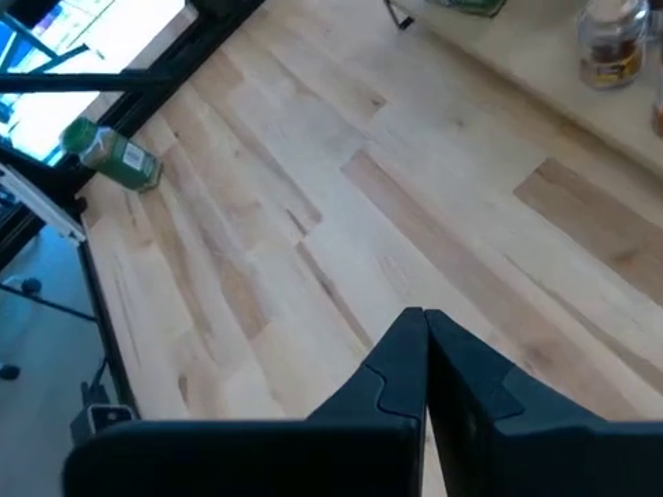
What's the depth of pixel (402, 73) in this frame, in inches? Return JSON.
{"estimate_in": 18.5}
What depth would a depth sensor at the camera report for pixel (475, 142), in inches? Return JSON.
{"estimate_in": 15.3}
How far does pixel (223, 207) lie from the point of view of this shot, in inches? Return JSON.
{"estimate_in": 21.1}
